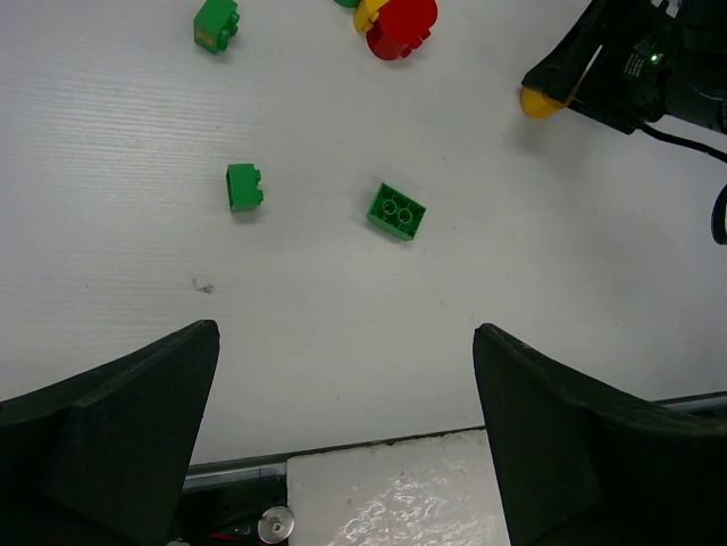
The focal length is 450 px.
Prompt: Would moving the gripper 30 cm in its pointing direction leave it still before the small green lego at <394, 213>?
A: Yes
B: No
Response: B

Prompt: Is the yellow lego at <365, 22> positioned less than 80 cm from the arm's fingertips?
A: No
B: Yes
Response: B

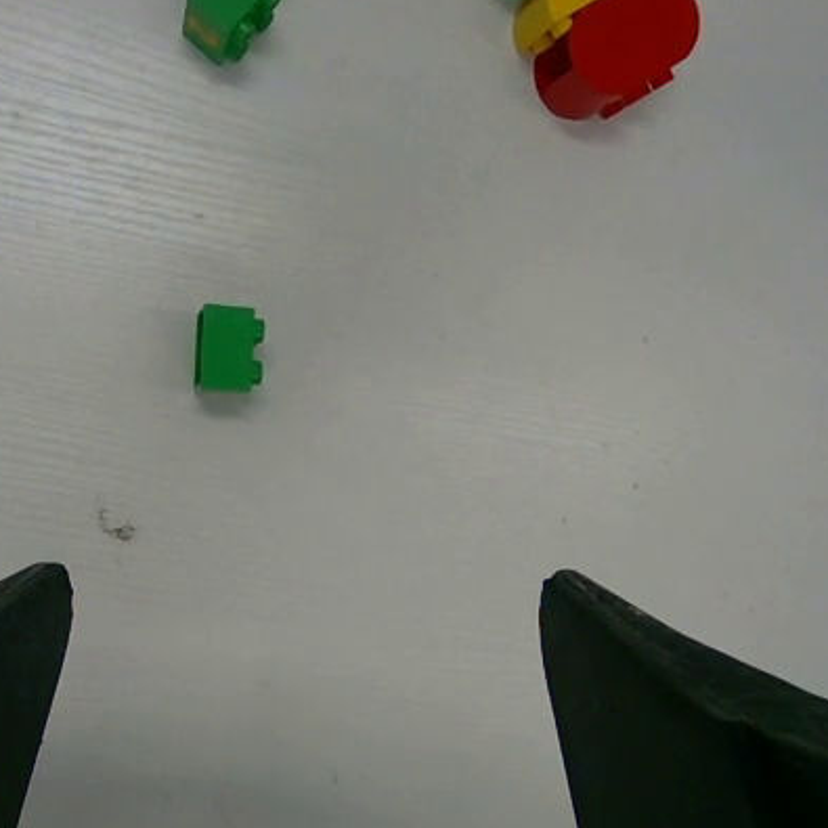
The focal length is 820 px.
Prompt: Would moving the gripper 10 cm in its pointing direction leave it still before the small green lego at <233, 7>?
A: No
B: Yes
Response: B

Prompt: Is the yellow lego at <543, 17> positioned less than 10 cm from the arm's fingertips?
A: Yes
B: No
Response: B

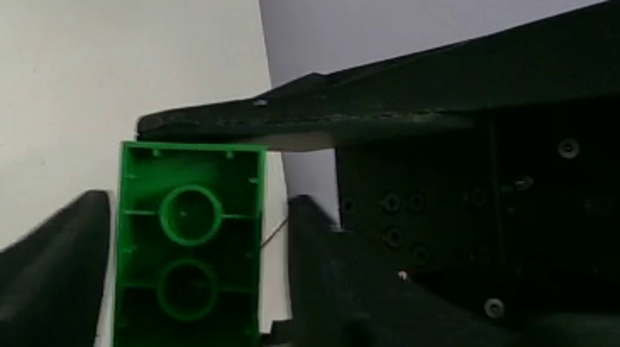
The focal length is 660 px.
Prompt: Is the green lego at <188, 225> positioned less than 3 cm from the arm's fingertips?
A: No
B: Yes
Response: B

